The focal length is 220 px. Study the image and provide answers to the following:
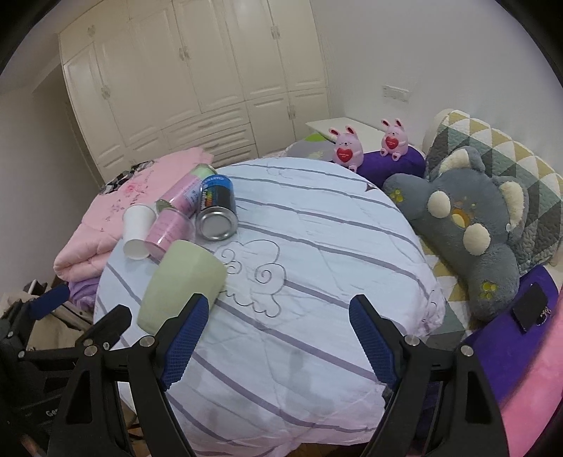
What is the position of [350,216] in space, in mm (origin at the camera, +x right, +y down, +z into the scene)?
(109, -36, 311)

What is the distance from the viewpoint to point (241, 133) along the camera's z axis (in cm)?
180.3

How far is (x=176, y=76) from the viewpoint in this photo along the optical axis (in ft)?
4.21

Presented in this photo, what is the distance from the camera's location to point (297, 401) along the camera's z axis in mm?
151

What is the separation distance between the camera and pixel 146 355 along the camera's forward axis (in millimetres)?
62

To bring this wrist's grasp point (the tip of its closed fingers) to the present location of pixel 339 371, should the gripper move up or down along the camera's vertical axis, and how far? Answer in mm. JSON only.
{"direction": "down", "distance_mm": 82}

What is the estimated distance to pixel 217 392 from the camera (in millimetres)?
164

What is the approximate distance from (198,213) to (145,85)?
1885 millimetres

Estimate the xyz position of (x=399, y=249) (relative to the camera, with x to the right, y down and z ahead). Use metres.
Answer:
(0.159, 0.011, 0.250)

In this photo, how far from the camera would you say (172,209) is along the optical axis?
311mm

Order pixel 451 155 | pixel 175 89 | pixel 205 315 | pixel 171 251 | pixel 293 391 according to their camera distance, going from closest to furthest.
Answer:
1. pixel 205 315
2. pixel 293 391
3. pixel 171 251
4. pixel 451 155
5. pixel 175 89

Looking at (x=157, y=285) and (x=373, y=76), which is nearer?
(x=157, y=285)

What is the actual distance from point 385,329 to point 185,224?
12.37 inches

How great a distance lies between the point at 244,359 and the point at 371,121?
5.473ft

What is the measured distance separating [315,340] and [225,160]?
1994mm

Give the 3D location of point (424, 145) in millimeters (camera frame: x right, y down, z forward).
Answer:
(637, -417, 717)

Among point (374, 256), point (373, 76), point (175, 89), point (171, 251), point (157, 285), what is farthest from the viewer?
point (175, 89)

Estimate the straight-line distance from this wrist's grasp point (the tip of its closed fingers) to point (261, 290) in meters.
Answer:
0.12

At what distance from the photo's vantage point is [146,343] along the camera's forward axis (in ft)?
0.22

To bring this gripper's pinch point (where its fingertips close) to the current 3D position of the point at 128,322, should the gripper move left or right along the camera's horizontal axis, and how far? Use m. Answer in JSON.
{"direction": "left", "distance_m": 0.106}

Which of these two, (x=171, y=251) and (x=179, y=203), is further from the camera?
(x=179, y=203)

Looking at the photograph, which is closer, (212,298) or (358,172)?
(212,298)

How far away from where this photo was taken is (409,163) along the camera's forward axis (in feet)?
2.29

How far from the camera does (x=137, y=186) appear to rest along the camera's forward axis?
103.9 centimetres

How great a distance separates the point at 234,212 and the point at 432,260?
2.131ft

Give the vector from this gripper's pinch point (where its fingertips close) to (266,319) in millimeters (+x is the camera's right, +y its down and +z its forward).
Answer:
(-13, 46, 89)

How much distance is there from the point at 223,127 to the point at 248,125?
0.732 ft
